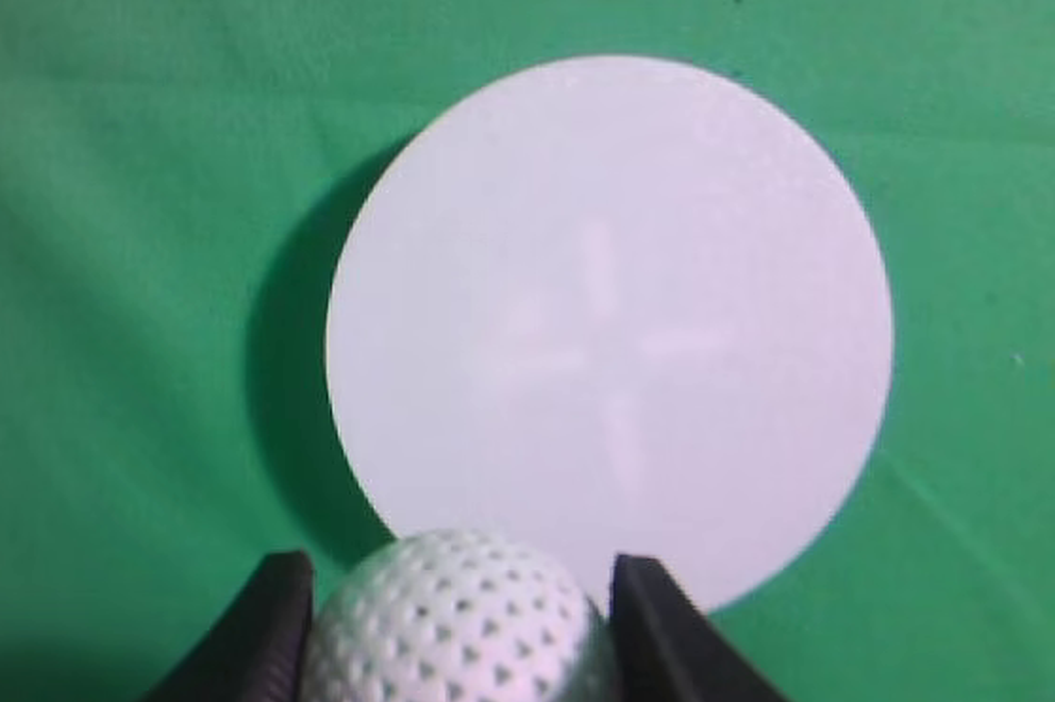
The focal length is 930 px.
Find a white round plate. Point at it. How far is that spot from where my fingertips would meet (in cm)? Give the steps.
Where the fingertips would meet: at (468, 632), depth ≈ 12.0 cm
White round plate: at (608, 333), depth ≈ 19.8 cm
Ahead = object depth - fingertip depth = 19.8 - 12.0 = 7.8 cm
Right of the fingertips ≈ 3.1 cm
Down from the fingertips ≈ -4.3 cm
Total distance = √(ahead² + right² + down²) = √(7.8² + 3.1² + (-4.3)²) = 9.4 cm
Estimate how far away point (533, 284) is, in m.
0.197
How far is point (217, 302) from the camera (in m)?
0.215
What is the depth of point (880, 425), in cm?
20.0
